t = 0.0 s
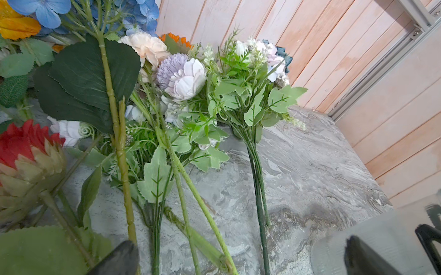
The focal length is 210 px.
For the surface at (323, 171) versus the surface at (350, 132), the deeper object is the surface at (350, 132).
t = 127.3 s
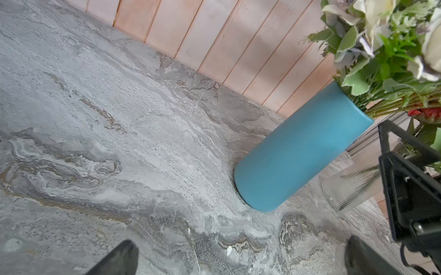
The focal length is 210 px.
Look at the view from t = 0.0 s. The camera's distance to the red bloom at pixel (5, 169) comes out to 17.7 cm.
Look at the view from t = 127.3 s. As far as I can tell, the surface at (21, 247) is 19.6 cm from the camera.
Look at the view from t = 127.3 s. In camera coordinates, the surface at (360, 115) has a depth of 23.6 cm.
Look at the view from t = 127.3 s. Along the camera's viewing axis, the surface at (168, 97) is 40.3 cm out.
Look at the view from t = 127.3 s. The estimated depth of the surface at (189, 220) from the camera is 28.6 cm.
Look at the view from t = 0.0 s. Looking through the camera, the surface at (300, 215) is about 38.6 cm away.
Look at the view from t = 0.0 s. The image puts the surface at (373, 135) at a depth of 70.0 cm.
